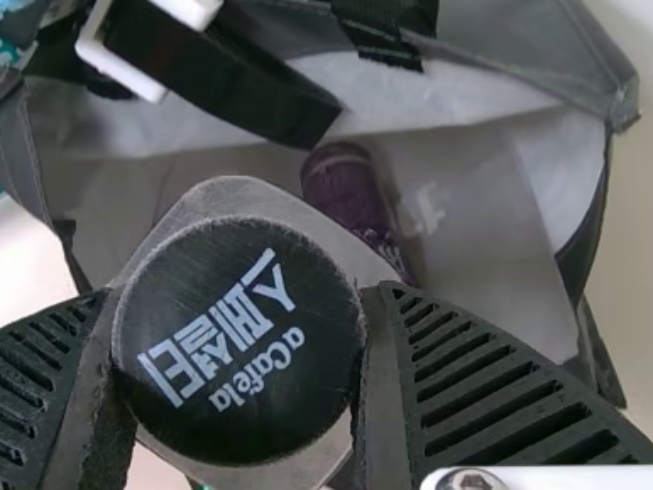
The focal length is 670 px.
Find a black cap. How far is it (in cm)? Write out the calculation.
Pixel: (237, 340)
Endpoints: (114, 342), (362, 342)
Size in the image = 362 - 114 = 248 px
Physical size ≈ 3.7 cm
Depth = focal length · physical size / size in the image = 670 · 3.7 / 248 = 10.0 cm
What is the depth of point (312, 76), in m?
0.264
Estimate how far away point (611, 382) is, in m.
0.266
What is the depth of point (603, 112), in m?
0.213
